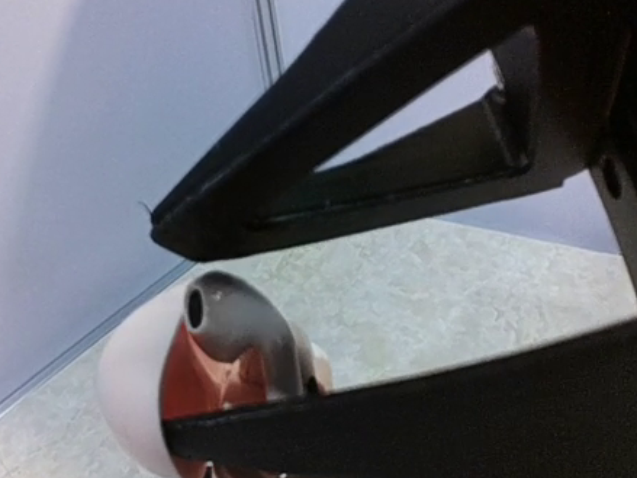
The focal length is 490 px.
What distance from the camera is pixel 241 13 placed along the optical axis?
0.795 m

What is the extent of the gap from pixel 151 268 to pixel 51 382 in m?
0.244

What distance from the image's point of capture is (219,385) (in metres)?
0.078

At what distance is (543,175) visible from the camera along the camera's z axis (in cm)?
8.4

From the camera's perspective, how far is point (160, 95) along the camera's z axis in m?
0.680

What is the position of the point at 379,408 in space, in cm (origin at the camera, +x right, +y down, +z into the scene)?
(0.6, 1.5, 4.2)

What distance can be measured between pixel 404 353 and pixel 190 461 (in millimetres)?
509

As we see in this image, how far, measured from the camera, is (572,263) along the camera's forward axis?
655 mm

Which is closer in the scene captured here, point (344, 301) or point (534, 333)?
point (534, 333)

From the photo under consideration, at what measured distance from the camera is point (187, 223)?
0.229ft

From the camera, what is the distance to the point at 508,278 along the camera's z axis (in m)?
0.648

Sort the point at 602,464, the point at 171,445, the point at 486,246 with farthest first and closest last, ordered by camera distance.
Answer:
the point at 486,246 → the point at 171,445 → the point at 602,464

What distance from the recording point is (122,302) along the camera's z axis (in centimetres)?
68.8

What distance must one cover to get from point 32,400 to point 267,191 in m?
0.604

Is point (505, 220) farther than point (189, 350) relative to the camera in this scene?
Yes

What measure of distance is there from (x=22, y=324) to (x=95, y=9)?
421mm

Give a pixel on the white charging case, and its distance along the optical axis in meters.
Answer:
(132, 390), 0.065 meters

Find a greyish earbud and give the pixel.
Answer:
(238,321)

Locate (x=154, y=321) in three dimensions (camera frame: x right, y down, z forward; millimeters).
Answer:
(-26, 13, 75)
